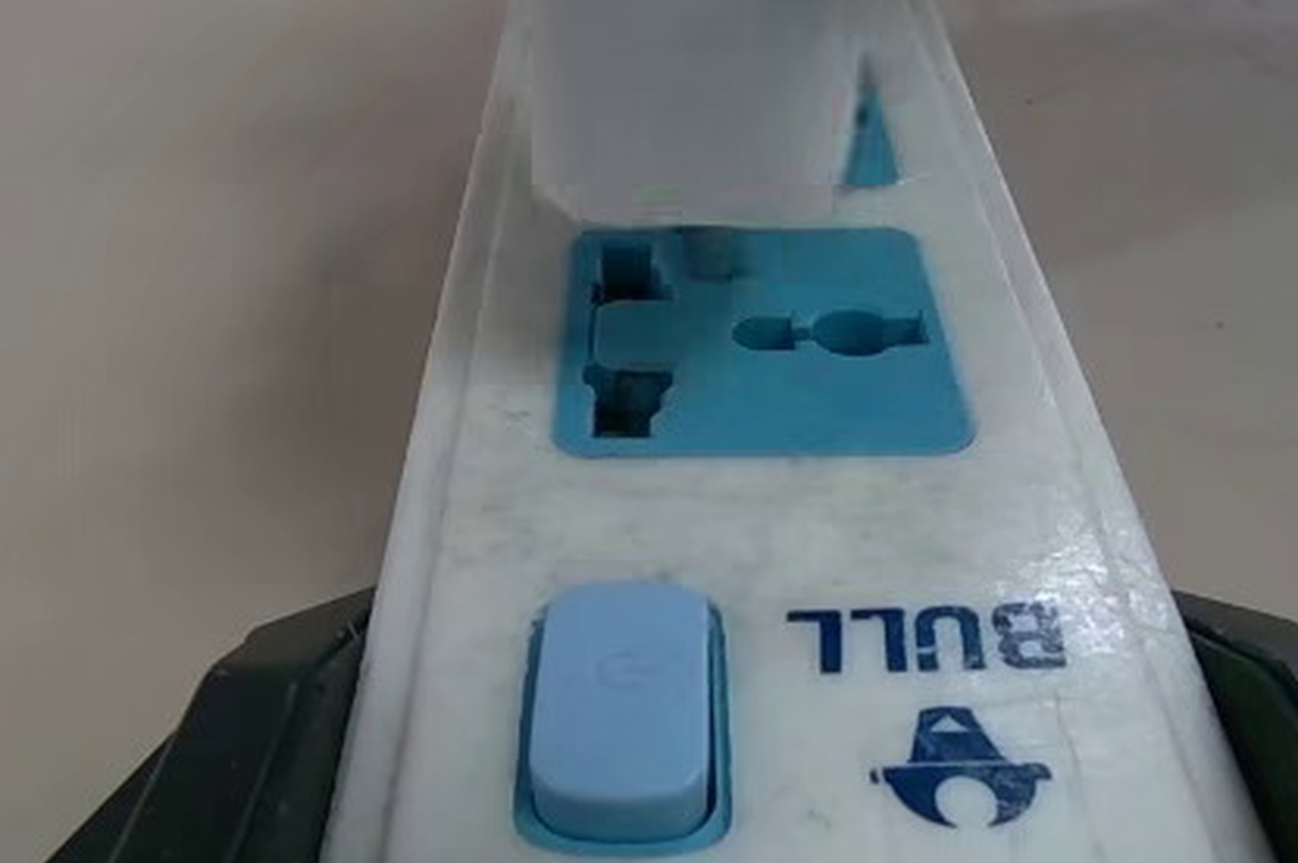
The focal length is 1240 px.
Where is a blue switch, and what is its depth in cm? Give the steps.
Position in the image: (623, 711)
Opposite edges: (523, 714), (717, 714)
Span in the image = 717 - 523 = 194 px
Actual span: about 1.2 cm
Distance from the camera = focal length * actual span / span in the image = 1240 * 1.2 / 194 = 7.7 cm
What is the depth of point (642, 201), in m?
0.085
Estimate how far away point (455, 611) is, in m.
0.085
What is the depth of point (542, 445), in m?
0.098
